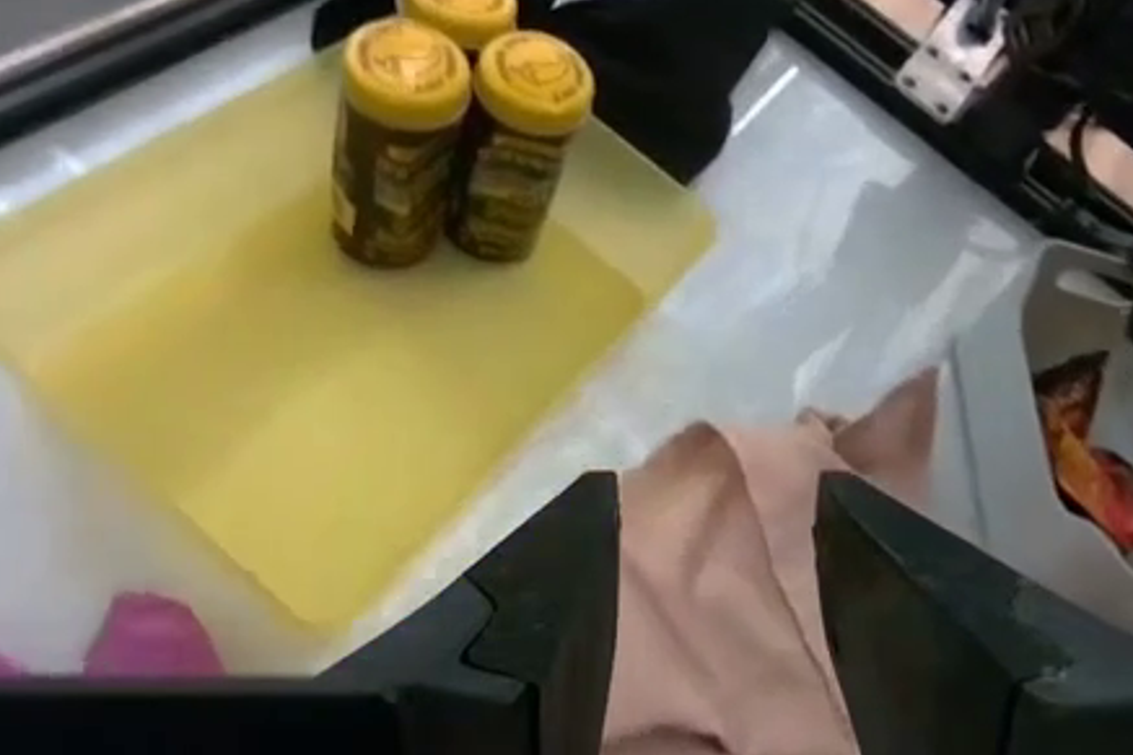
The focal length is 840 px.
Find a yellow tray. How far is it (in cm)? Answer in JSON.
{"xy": [312, 390], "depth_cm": 36.4}
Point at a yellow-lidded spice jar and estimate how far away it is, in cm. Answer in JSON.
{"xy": [403, 105], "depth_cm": 31.5}
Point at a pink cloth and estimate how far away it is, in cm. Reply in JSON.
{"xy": [732, 753], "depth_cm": 33.0}
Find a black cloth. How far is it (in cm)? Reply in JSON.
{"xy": [670, 40], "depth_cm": 46.6}
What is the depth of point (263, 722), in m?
0.034
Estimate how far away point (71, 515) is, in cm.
31.1
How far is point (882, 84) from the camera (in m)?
0.605
